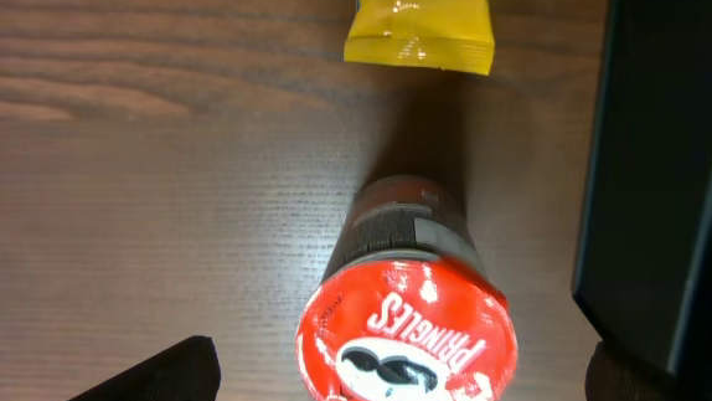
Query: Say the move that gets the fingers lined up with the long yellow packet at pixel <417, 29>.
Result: Right: 0.8 cm, up: 6.9 cm
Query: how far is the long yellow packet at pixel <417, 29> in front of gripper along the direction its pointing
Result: 11.7 cm
